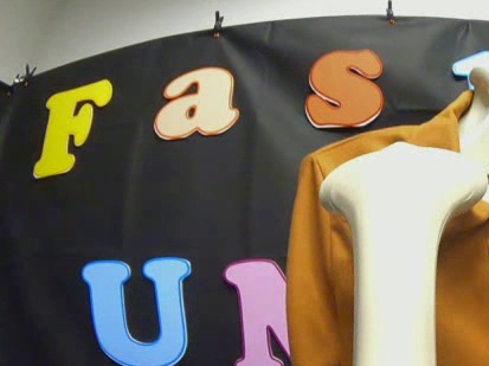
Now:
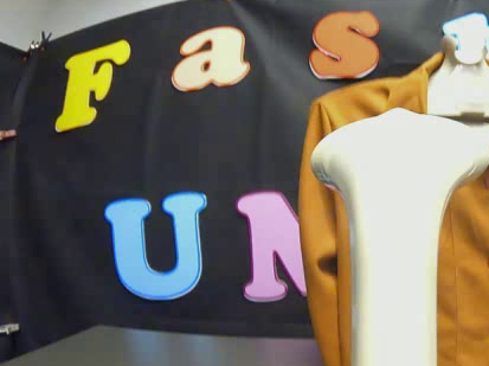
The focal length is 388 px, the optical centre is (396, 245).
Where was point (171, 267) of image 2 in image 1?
[154, 337]
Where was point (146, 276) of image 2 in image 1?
[127, 345]
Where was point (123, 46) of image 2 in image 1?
[105, 86]
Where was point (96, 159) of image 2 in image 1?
[74, 211]
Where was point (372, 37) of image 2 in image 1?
[374, 79]
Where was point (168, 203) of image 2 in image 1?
[149, 267]
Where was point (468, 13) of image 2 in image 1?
[478, 51]
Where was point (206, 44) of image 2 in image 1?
[192, 86]
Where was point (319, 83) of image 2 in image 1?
[316, 133]
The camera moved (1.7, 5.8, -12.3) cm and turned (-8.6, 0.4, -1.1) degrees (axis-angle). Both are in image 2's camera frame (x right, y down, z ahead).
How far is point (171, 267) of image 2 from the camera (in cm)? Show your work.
Same point in image 1: (154, 337)
Lens distortion: too large to triangulate
Depth ~ 94.1 cm
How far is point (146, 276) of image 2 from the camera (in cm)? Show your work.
Same point in image 1: (127, 345)
Lens distortion: too large to triangulate
Depth ~ 93.0 cm
